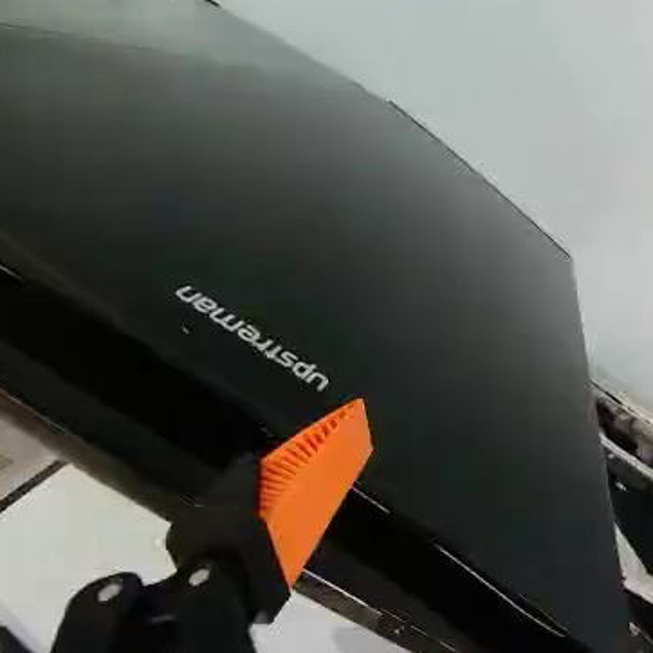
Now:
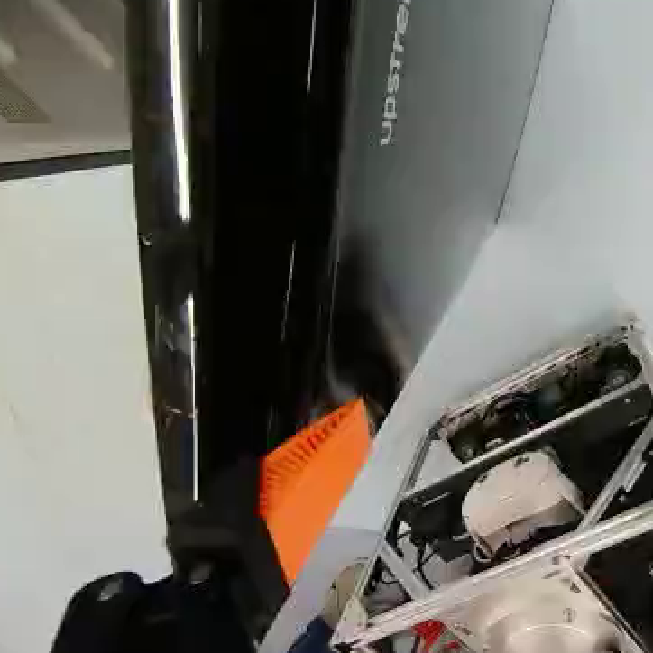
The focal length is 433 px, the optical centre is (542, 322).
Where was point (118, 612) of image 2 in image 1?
on the gripper
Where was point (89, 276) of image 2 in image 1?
hidden
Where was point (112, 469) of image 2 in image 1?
hidden
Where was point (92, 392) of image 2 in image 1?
hidden
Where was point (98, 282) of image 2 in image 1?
hidden
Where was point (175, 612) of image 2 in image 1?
on the gripper
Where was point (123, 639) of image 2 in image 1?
on the gripper
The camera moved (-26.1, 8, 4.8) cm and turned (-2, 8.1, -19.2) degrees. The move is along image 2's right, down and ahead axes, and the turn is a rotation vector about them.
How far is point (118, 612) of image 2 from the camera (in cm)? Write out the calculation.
Match in image 1: it moves with the camera, so can't triangulate
Depth by eye ≈ 9.2 cm
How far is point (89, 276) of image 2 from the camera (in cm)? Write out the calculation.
Match in image 1: hidden, so can't triangulate
Depth by eye ≈ 94.4 cm
